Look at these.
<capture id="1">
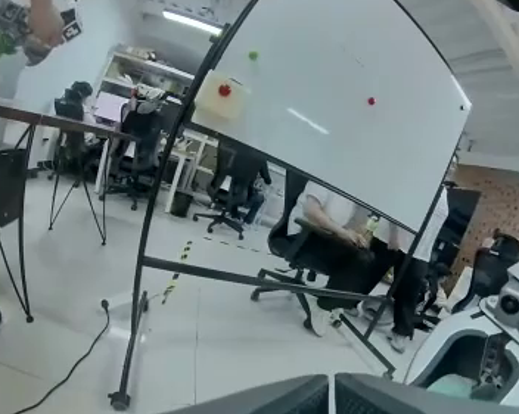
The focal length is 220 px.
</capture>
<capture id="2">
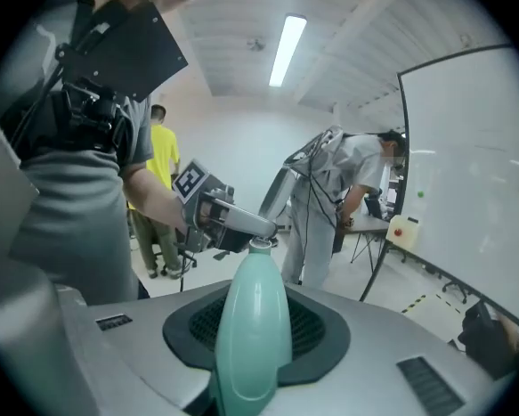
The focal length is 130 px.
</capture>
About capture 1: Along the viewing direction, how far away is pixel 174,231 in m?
About 2.448 metres.
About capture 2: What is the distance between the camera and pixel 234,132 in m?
About 2.537 metres.
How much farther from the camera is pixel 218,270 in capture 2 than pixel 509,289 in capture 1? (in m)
1.520 metres.
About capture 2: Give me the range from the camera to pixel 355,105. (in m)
About 2.336 metres.
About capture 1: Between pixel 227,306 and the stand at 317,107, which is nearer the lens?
The stand at 317,107.
